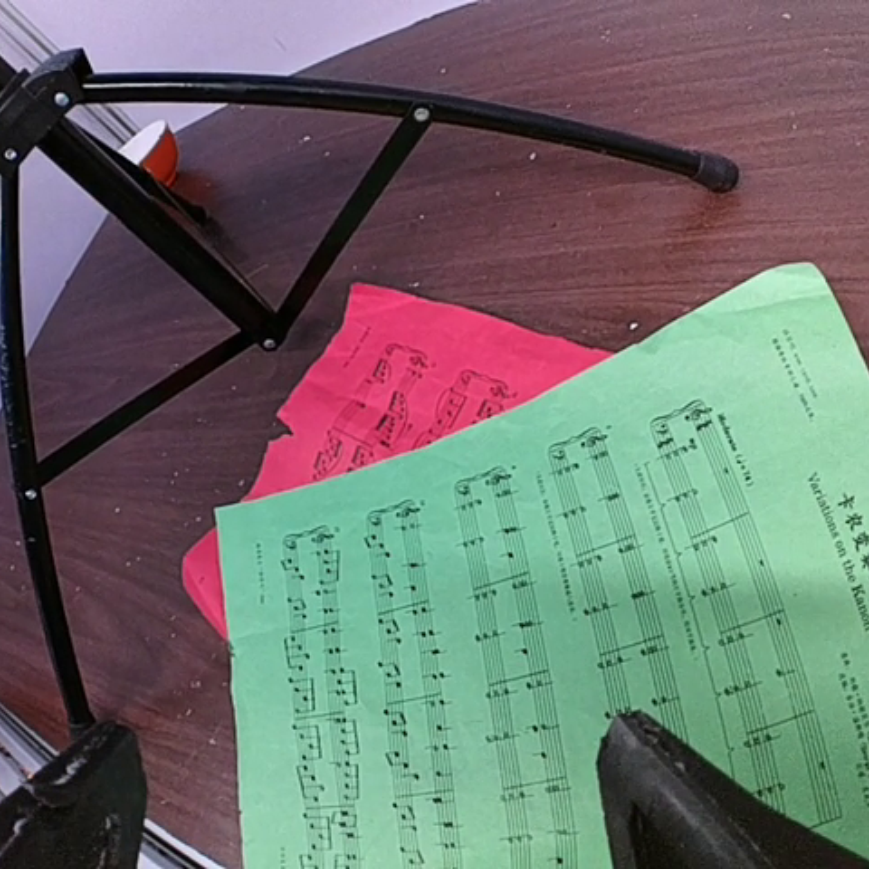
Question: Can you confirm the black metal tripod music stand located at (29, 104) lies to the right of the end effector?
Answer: no

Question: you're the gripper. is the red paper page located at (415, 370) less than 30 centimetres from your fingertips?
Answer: yes

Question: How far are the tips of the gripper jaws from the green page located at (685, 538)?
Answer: Right now, the green page located at (685, 538) is 15.3 centimetres from the gripper tips.

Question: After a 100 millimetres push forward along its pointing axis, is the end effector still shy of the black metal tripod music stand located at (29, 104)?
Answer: yes

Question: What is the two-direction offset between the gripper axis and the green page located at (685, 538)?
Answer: To center the green page located at (685, 538) on the tool axis, the gripper moves 11.2 centimetres to the right and 2.5 centimetres down.

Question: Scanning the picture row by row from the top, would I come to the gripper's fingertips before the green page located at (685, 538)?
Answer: No.

